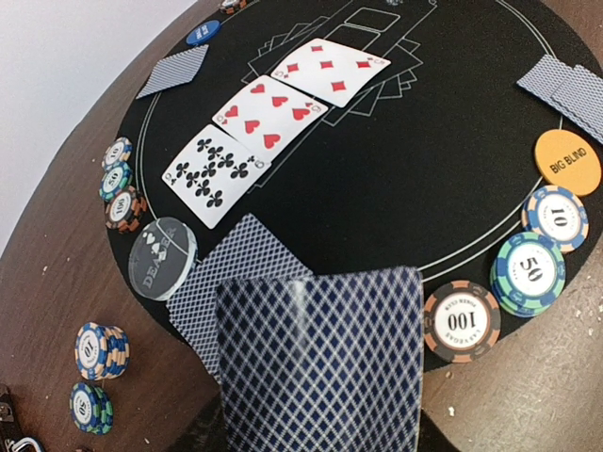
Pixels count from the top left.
est. distance point <277, 163> to point <96, 226> (inches)	7.7
depth margin point <281, 136> over point <439, 383> (inches)	3.2
depth of point <135, 295> (inches)	8.3
proximity winner point <96, 226> vs point <277, 163>	point <277, 163>
depth of point <191, 224> (inches)	8.5
